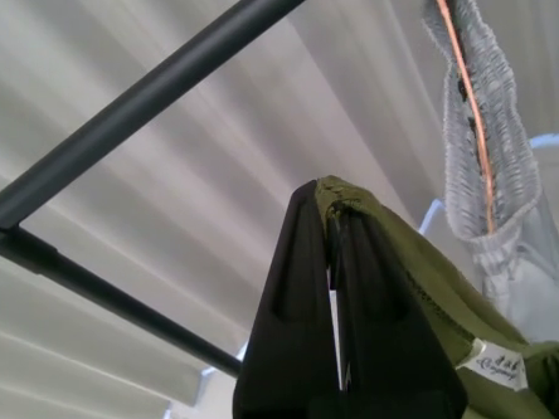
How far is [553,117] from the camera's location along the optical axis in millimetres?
1247

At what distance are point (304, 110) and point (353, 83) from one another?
135 millimetres

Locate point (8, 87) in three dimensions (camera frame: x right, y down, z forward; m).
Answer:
(-0.492, -0.222, 0.739)

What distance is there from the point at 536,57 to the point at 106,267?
1285mm

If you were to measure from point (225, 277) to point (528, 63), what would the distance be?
1.049 m

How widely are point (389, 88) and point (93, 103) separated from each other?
0.683m

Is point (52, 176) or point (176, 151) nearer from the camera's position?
point (52, 176)

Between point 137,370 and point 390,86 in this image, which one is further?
point 137,370

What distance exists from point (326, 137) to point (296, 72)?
19.6 cm

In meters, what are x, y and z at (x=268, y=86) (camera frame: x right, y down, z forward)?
(-0.024, -0.281, 0.926)

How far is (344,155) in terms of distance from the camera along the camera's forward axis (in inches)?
43.15

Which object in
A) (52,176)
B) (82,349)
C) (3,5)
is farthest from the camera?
(82,349)

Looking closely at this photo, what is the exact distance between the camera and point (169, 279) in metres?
1.158

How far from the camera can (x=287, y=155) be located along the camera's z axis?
1046 mm

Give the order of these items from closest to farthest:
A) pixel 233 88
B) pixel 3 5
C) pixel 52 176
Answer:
pixel 52 176
pixel 3 5
pixel 233 88

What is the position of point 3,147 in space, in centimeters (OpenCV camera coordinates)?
(-54.1, -12.1, 80.0)

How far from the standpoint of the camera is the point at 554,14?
1.020 m

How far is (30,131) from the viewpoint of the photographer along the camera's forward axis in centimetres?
80.5

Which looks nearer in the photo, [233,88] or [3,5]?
[3,5]

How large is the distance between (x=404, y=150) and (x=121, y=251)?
81.3 centimetres

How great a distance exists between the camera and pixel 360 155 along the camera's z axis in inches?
43.78

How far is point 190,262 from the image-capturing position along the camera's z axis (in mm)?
1158

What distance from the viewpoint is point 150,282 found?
3.748 feet
